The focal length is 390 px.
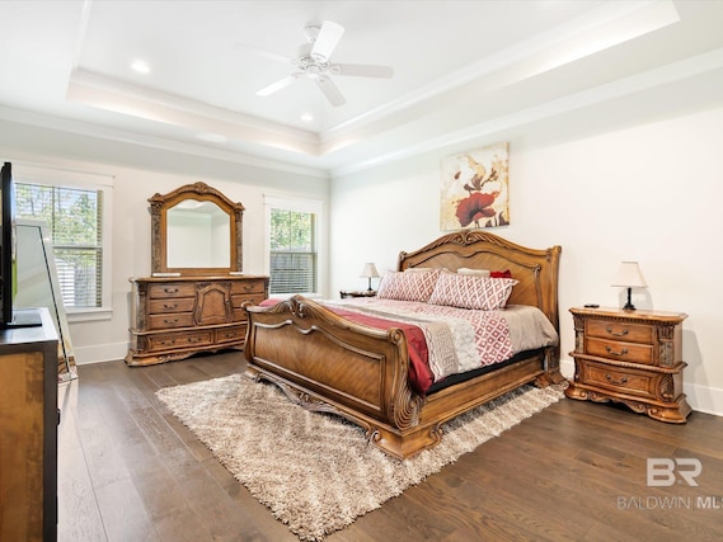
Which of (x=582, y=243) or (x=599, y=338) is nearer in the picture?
(x=599, y=338)

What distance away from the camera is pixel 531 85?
3.47 metres

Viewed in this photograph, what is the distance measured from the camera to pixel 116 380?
3851 millimetres

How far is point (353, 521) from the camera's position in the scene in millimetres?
1750

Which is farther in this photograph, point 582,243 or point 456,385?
point 582,243

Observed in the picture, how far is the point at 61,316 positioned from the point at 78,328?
318 mm

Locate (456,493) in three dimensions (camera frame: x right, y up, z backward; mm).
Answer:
(477, -1112, -1953)

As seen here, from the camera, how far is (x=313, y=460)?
2258mm

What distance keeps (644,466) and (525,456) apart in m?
0.64

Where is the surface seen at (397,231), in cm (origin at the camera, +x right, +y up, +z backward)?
(51, 56, -553)

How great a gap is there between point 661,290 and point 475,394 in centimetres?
185

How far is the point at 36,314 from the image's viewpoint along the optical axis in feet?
6.35

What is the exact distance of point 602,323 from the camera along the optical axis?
10.3 ft

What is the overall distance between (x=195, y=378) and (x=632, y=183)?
4.44 meters

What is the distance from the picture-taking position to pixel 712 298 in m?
3.00

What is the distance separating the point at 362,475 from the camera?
210 cm

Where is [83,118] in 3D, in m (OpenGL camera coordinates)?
(-3.04, 1.67, -4.33)

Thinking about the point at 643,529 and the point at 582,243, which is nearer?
the point at 643,529

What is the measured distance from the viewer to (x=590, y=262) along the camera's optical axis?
3.67m

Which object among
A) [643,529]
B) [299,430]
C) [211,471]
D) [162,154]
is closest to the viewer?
[643,529]

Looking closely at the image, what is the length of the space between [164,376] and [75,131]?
2.95 m

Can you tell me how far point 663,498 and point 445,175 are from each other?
12.4 ft

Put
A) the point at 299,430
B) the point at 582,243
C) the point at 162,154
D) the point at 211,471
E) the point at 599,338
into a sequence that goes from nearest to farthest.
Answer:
the point at 211,471 → the point at 299,430 → the point at 599,338 → the point at 582,243 → the point at 162,154
